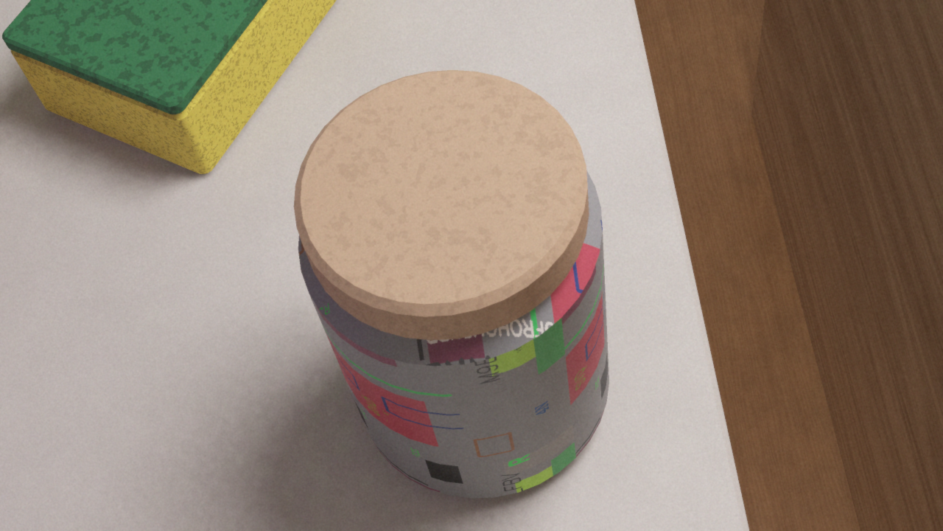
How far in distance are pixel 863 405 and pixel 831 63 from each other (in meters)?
0.315

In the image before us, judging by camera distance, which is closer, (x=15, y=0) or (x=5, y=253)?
(x=5, y=253)

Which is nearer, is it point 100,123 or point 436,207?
point 436,207

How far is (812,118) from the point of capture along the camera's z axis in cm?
128.7

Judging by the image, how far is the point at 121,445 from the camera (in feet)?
1.323

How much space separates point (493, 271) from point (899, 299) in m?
0.846

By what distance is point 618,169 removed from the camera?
1.427 feet

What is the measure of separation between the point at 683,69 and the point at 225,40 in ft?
4.175

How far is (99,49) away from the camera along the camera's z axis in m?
0.432

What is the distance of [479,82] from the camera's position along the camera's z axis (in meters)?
0.321

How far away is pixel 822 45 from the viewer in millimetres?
1206

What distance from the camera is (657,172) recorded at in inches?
17.04

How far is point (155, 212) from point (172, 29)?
0.060 m

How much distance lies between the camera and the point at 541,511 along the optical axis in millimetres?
379

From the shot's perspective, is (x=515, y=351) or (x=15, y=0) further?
(x=15, y=0)

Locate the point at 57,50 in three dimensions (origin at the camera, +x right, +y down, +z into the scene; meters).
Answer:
(-0.133, -0.069, 0.434)

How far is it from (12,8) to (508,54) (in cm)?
18.8

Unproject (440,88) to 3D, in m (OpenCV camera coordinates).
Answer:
(-0.007, -0.042, 0.321)

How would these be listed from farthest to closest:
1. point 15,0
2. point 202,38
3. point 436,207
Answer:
point 15,0 > point 202,38 > point 436,207

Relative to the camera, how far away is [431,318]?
0.962 ft

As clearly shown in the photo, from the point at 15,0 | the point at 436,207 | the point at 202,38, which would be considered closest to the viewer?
the point at 436,207

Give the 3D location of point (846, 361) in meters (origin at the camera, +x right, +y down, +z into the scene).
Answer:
(0.357, 0.092, 1.287)

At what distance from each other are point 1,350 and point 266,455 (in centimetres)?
9.7
